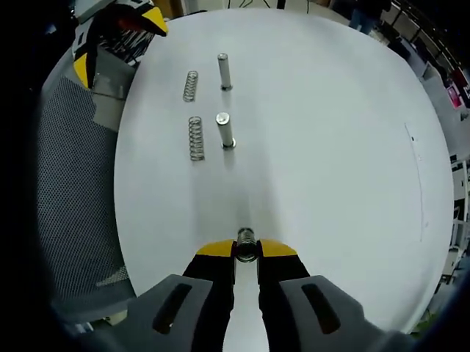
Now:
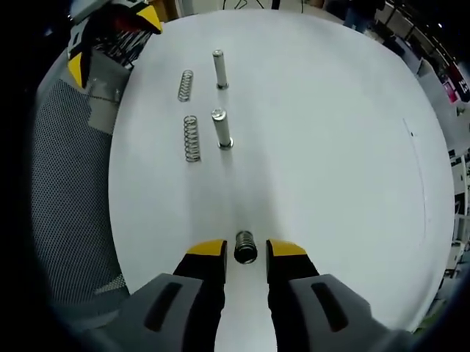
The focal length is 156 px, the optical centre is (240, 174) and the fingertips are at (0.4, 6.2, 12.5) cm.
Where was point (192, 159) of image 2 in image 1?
[196, 158]
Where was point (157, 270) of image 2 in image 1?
[164, 268]
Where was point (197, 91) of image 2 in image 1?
[202, 91]
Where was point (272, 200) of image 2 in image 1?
[273, 198]
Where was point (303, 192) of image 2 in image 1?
[303, 192]
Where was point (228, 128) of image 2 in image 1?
[230, 130]
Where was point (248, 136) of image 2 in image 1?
[250, 137]
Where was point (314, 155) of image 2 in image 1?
[314, 157]
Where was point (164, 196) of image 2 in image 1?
[169, 193]
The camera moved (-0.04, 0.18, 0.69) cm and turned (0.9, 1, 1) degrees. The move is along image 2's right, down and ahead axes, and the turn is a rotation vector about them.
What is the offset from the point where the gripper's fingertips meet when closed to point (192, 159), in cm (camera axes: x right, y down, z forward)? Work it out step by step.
Same point in image 1: (196, 158)
Lens distortion: small
With the camera's turn undone = (196, 158) rotated by (-0.9, -1, -1) degrees = (193, 161)
Disparity in y = 161 − 159 = 2 px, too small to triangulate
Estimated depth ≈ 16.4 cm
Right of the camera ≈ -5.3 cm
Down from the camera ≈ -1.7 cm
Offset = (right, down, depth) − fingertips = (-5.3, -1.7, 16.4) − (0.4, 6.2, 12.5) = (-5.7, -7.9, 3.9) cm
Between the fingers? no
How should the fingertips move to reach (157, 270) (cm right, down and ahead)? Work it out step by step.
Same point in image 1: (164, 268)
Lens distortion: too large to triangulate
Estimated depth ≈ 13.5 cm
Right of the camera ≈ -9.6 cm
Down from the camera ≈ 11.0 cm
Offset = (right, down, depth) − fingertips = (-9.6, 11.0, 13.5) − (0.4, 6.2, 12.5) = (-10.0, 4.8, 1.0) cm
Between the fingers? no
